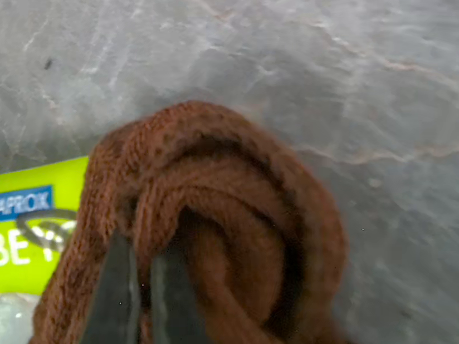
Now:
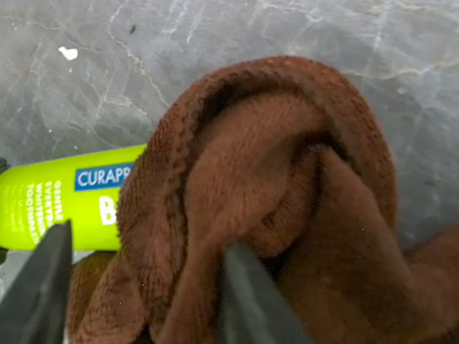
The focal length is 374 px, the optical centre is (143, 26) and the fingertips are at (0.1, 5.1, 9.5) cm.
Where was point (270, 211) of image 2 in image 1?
out of view
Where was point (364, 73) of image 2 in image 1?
[327, 152]
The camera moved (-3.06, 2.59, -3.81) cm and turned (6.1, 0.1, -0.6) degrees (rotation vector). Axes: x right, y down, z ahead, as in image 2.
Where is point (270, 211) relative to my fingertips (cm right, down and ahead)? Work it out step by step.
Match in image 1: out of view, so can't triangulate
Estimated depth ~ 9.2 cm
Right of the camera ~ 3.1 cm
Down from the camera ~ 4.2 cm
From the fingertips = (right, down, depth) - fingertips = (3.1, 4.2, 9.2) - (0.1, 5.1, 9.5) = (3.0, -0.9, -0.3) cm
If I closed now, would that point be between the fingertips? maybe
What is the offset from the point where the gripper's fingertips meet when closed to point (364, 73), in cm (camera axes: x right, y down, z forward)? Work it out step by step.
Match in image 1: (327, 152)
Lens distortion: small
With the camera's turn undone = (327, 152) rotated by (-6.1, -0.1, 0.6) degrees = (333, 200)
Shift in y = 200 - 73 = 127 px
Pixels from centre = 200 - 26 = 174 px
Depth = (focal length * move down - pixels from centre * move ahead) / shift = (374 * 2.59 - 174 * (-3.81)) / 127 = (968.66 - (-662.94)) / 127 = 1631.6 / 127 = 12.8 cm
Right of the camera = (x - centre x) * depth / focal length = (364 - 143) * 12.8 / 374 = 7.6 cm
Down from the camera = (y - centre y) * depth / focal length = (73 - 26) * 12.8 / 374 = 1.6 cm
From the fingertips = (right, down, depth) - fingertips = (7.6, 1.6, 12.8) - (0.1, 5.1, 9.5) = (7.5, -3.5, 3.3) cm
If I closed now, would that point be between the fingertips? no
